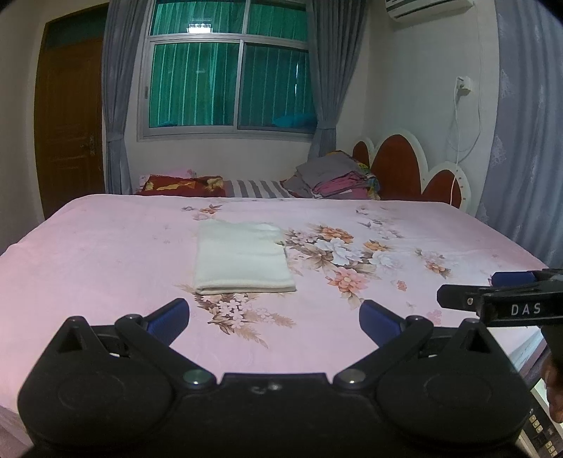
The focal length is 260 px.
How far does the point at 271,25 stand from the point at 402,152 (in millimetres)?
1587

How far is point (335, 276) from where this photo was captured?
1.700 ft

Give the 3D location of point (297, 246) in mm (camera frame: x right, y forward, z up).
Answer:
(47, 620, -17)

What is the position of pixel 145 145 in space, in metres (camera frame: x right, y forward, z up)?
(-1.129, 1.923, 0.806)

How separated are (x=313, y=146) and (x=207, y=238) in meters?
1.94

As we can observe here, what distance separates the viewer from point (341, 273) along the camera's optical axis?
527 millimetres

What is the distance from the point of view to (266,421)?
4.5cm

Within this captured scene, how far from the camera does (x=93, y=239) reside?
529mm

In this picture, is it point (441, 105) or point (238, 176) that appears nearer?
point (441, 105)

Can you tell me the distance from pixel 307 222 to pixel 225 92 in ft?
5.87

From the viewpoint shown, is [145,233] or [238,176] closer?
[145,233]

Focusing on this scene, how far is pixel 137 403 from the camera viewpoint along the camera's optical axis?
4.4 cm

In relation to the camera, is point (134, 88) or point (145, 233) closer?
point (145, 233)

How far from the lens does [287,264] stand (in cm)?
54.4

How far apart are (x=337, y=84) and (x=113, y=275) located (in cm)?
228.9

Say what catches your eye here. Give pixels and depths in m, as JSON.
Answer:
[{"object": "brown door", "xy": [70, 123], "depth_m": 1.586}, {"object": "pink flowered bedsheet", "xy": [106, 254], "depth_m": 0.484}, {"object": "red pillow", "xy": [183, 185], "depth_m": 1.600}, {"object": "red headboard", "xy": [398, 169], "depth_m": 1.679}, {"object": "cream cloth", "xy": [243, 257], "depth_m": 0.499}]

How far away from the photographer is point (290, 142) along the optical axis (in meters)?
2.22

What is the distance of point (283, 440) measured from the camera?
1.56 inches
